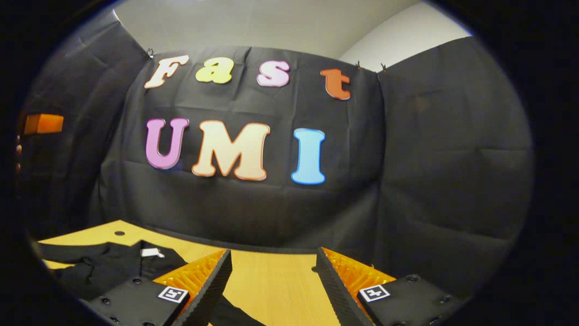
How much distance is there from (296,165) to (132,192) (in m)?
0.903

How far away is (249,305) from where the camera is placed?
10.81 inches

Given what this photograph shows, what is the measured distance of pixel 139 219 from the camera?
659mm

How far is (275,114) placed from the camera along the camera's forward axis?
0.878 m

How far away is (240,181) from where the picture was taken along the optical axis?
78.9 centimetres

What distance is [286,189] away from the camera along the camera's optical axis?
813 mm

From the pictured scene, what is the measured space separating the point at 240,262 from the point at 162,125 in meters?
0.845

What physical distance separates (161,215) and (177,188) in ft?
0.637

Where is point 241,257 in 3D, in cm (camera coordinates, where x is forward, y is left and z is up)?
(53.9, 16.6, -38.0)

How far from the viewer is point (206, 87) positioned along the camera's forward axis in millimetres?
840

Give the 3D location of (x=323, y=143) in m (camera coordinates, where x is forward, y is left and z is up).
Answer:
(0.881, -0.172, 0.111)

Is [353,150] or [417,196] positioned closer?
[417,196]

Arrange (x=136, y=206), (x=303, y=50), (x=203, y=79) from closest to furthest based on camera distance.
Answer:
1. (x=136, y=206)
2. (x=203, y=79)
3. (x=303, y=50)

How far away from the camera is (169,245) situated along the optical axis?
20.07 inches

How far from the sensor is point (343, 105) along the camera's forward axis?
95.9 centimetres

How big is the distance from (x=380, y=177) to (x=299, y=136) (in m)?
0.522

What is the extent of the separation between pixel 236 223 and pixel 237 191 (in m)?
0.175

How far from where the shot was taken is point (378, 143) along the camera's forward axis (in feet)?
3.072

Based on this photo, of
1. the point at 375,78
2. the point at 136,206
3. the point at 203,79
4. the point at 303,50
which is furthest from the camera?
the point at 303,50

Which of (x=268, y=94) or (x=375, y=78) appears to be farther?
(x=375, y=78)

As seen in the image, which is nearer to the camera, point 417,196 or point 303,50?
point 417,196

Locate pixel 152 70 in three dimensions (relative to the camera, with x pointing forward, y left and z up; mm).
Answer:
(784, 887, 773)

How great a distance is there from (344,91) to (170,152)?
1052mm
